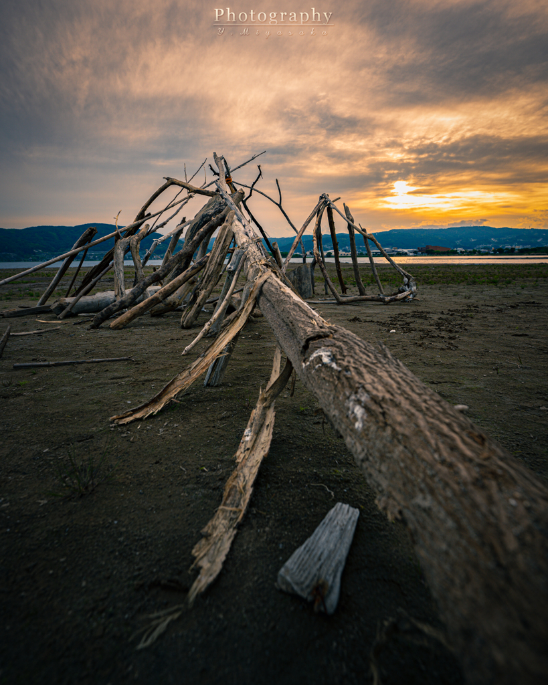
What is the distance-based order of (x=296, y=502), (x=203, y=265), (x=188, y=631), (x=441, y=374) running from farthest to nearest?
(x=203, y=265) > (x=441, y=374) > (x=296, y=502) > (x=188, y=631)

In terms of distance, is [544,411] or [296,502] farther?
[544,411]

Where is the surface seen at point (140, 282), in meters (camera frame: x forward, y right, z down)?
(6.29, -2.73, -1.23)

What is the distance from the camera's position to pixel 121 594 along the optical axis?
1.48m

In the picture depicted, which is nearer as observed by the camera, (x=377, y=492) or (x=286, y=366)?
(x=377, y=492)

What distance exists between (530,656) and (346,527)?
108 centimetres

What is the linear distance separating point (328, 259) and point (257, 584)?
2885 inches

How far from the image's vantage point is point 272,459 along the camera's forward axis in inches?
102

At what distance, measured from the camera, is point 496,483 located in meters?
1.09

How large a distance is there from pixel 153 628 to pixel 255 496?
92 centimetres

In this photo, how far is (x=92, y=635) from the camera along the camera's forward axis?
1310 mm

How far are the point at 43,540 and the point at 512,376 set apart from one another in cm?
517

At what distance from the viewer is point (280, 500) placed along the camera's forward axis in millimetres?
2121

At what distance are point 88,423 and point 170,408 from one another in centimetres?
80

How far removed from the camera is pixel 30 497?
6.81ft

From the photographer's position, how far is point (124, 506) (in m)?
2.04

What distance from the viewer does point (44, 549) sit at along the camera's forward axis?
1703mm

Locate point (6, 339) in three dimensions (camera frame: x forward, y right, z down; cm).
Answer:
(511, -446, -5)

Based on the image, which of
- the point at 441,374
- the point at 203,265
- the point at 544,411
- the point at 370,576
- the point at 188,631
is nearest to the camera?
the point at 188,631

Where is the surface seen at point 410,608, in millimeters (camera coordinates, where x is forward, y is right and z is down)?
(1451, 646, 1258)

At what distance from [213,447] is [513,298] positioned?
12414 mm

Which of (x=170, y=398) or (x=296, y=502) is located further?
(x=170, y=398)

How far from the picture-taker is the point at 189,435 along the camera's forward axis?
291cm
